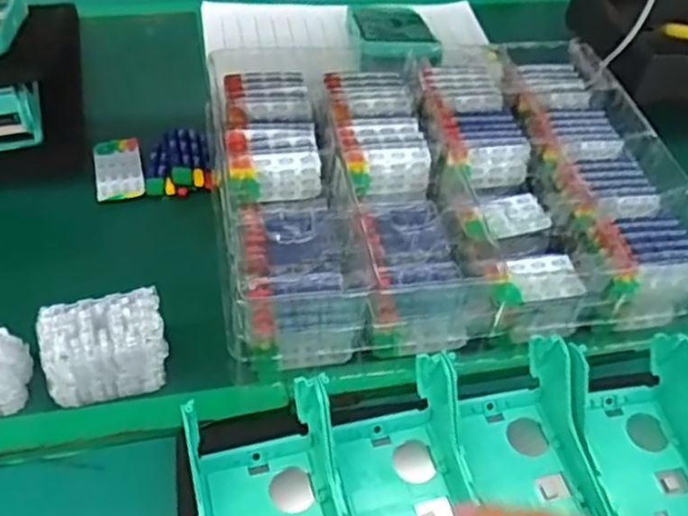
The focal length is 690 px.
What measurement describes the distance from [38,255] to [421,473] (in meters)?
0.399

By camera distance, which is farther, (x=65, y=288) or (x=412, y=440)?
(x=65, y=288)

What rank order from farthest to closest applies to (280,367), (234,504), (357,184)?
1. (357,184)
2. (280,367)
3. (234,504)

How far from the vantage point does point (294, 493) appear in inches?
15.97

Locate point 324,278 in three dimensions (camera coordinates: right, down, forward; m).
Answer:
(-0.013, 0.014, 0.466)

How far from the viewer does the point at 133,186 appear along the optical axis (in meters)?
0.552

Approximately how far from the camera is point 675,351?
0.441 metres

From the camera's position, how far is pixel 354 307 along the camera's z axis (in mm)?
455

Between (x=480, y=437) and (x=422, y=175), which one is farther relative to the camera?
(x=422, y=175)

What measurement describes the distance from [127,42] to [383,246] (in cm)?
38.8

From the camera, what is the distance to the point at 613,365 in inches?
19.34

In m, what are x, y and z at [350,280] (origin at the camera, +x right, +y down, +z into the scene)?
(0.004, 0.015, 0.470)

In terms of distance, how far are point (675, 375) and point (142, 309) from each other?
337 millimetres

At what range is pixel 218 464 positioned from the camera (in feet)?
1.348

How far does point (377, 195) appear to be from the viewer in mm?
519

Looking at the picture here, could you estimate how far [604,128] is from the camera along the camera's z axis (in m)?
0.560

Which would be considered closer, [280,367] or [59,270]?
[280,367]

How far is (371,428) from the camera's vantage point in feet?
1.432

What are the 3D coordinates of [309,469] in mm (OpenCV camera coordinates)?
(-21, 126, 415)

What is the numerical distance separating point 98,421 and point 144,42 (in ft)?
1.401

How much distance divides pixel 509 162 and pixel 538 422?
0.201m

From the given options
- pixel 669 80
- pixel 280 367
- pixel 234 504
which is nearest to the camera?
pixel 234 504

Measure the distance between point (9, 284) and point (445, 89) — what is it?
0.417m
